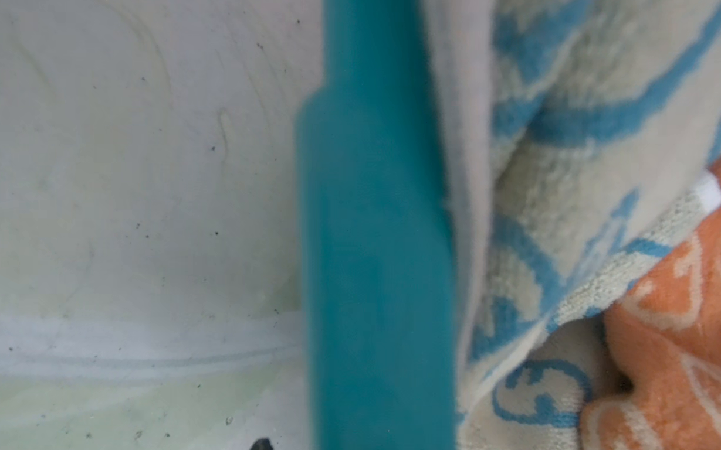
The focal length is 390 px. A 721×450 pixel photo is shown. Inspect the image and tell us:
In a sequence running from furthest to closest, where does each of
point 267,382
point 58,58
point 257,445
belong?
1. point 267,382
2. point 58,58
3. point 257,445

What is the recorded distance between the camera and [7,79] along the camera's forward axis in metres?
0.108

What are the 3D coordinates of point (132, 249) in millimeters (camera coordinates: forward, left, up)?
(121, 72, -7)

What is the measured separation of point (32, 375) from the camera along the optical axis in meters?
0.110

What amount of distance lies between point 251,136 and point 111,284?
6.3 centimetres

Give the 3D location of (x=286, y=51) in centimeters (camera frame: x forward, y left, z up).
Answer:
(14.2, 2.7, 5.8)

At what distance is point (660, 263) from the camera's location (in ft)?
0.464

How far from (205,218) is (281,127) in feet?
0.131

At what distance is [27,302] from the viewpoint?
0.110m

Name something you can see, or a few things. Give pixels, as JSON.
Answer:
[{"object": "cream-and-blue towel", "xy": [586, 53]}]

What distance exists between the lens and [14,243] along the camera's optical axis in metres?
0.108

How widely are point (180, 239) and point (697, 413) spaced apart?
6.76 inches

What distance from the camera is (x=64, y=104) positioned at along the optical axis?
0.114 meters

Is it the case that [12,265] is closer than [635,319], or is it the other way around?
[12,265]

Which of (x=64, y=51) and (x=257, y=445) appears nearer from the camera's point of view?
(x=257, y=445)

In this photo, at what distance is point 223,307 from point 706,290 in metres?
0.172

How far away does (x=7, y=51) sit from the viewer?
10.8 centimetres

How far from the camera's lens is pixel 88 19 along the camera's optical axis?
11.6 centimetres
